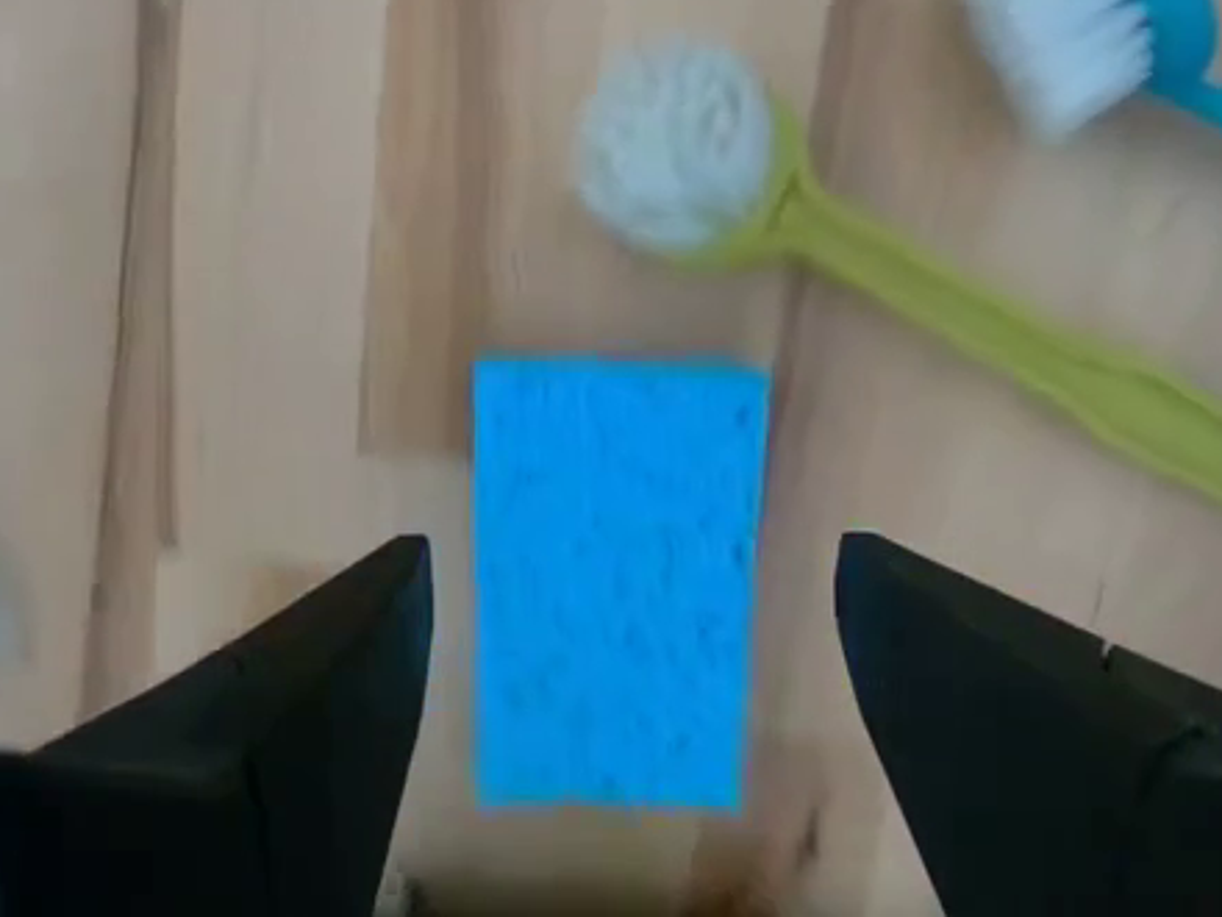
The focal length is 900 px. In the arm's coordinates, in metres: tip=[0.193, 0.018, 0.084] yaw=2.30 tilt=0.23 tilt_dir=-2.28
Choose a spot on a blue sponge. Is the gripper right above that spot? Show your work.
Blue sponge: pixel (617, 443)
Where the gripper would land: (621, 467)
Offset right in the image ≈ -0.001 m
Offset up in the image ≈ 0.005 m
Image right, in the arm's axes = (cos(yaw), sin(yaw)) = (cos(2.30), sin(2.30)) = (-0.666, 0.746)
Image up, in the arm's axes = (-sin(yaw), cos(yaw)) = (-0.746, -0.666)
Move = offset right × image right + offset up × image up = -0.001 × (-0.666, 0.746) + 0.005 × (-0.746, -0.666) = (-0.003, -0.004) m
Goal = tip + move = (0.193, 0.018) + (-0.003, -0.004) = (0.190, 0.014) m
Distance to move = √((-0.003)² + (-0.004)²) = 0.005 m
Lined up (within 0.02 m)? 0.005 < 0.02, so yes
